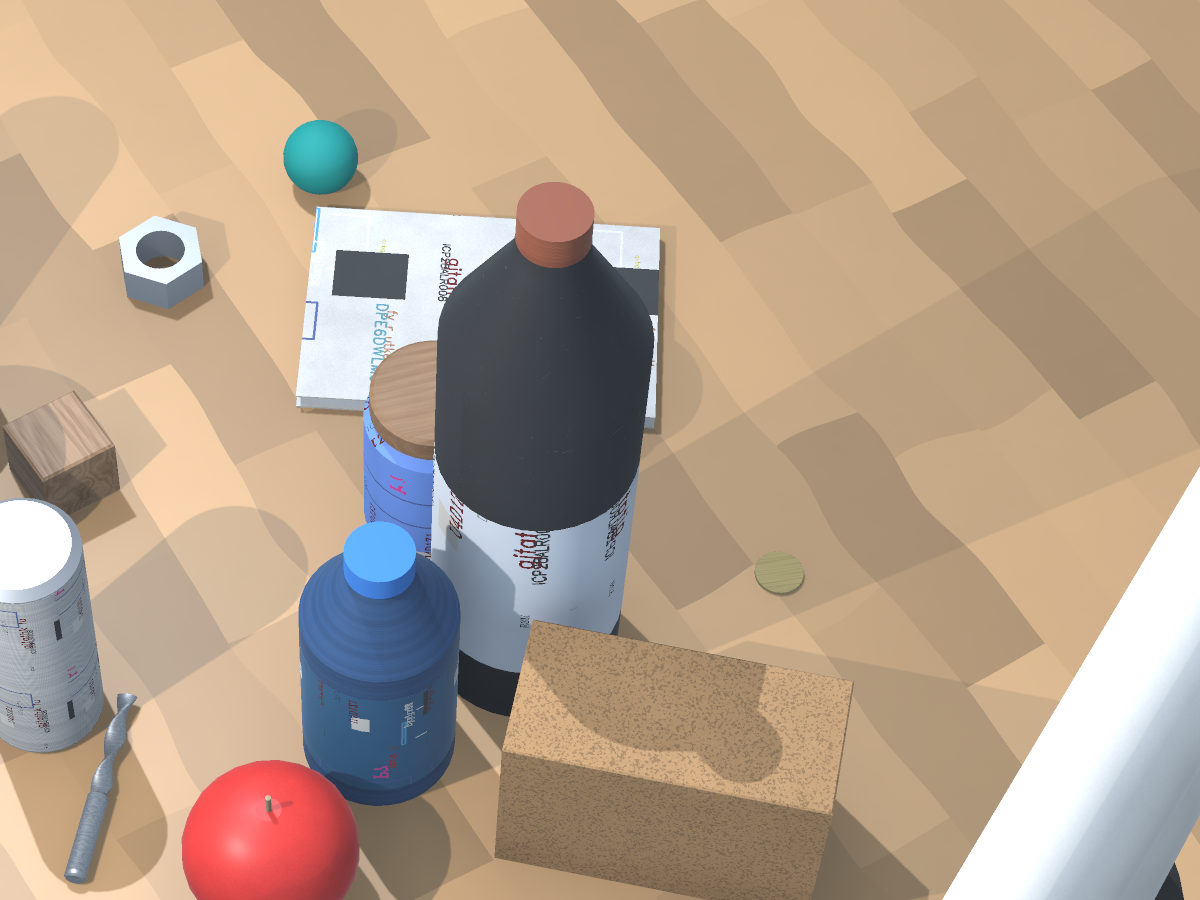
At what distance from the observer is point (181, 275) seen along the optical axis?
150.4cm

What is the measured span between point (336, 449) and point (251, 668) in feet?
0.424

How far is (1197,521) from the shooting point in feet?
2.736

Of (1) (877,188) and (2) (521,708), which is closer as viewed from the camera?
(2) (521,708)

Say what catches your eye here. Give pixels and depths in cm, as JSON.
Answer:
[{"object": "box", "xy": [669, 767], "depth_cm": 127.2}, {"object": "cube", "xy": [62, 454], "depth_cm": 141.6}]

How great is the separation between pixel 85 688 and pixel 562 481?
25.3 cm

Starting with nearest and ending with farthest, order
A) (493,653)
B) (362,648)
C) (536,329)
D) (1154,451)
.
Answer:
(536,329) < (362,648) < (493,653) < (1154,451)

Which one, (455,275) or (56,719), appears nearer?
(56,719)

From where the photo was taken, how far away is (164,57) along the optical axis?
1612mm

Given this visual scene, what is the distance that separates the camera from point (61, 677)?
4.326 feet

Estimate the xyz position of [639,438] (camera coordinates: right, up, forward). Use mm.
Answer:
(16, 5, 1262)

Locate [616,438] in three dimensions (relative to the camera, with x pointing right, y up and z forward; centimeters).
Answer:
(0.7, 0.5, 123.3)

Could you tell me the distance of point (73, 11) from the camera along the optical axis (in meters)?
1.627

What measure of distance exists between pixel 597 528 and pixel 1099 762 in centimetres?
47.3

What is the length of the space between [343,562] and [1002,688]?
1.093 feet

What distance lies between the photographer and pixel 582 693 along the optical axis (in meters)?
1.290

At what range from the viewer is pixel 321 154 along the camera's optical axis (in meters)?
1.535

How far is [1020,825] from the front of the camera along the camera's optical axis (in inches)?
33.04
